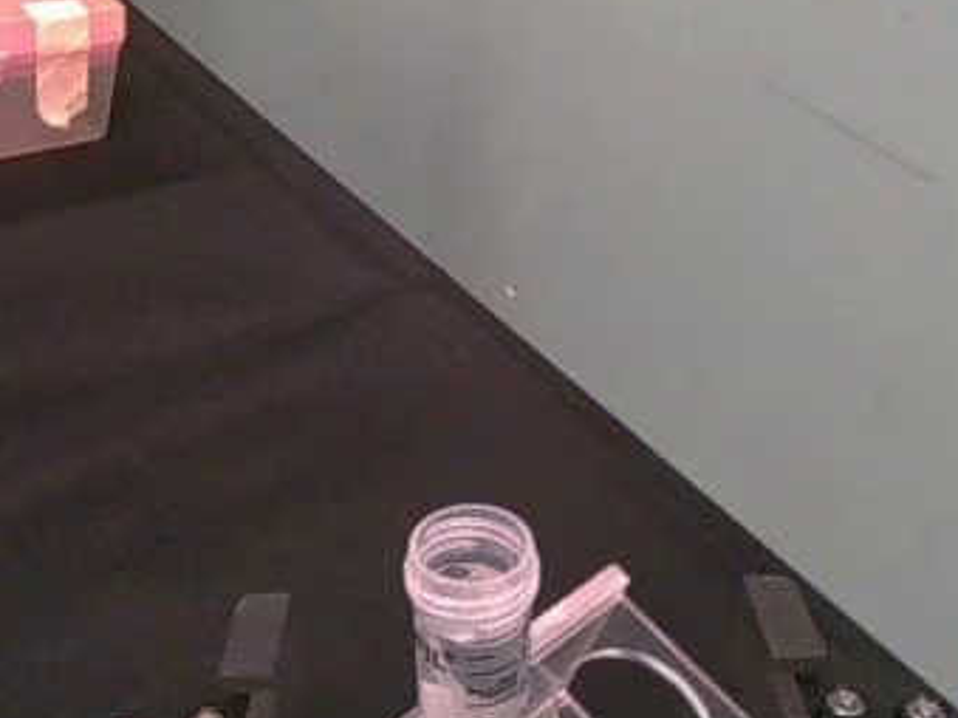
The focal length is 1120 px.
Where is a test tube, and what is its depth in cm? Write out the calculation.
Position in the image: (476, 563)
Edges: (419, 681), (527, 681)
Size in the image = 527 − 419 = 108 px
Real size ≈ 1.5 cm
Distance from the camera = focal length × real size ÷ size in the image = 1120 × 1.5 ÷ 108 = 15.6 cm
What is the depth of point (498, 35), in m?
0.817
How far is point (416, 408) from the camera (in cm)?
34.7
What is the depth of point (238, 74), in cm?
104.7
